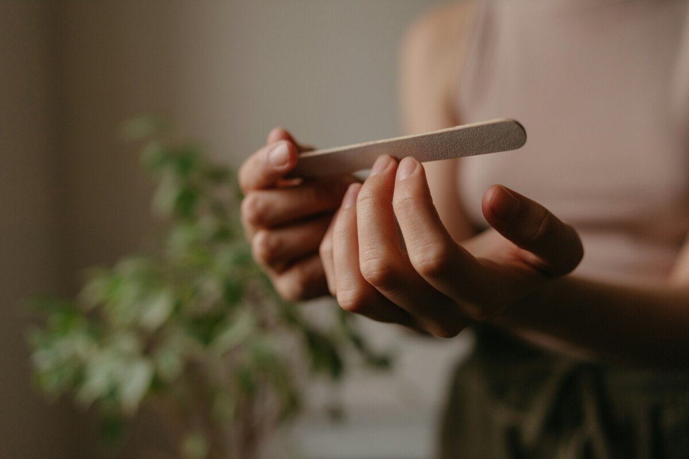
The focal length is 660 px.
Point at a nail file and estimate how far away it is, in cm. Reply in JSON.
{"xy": [415, 147], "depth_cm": 37.6}
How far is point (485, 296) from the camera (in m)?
0.402
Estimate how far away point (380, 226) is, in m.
0.392
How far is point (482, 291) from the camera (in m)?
0.398
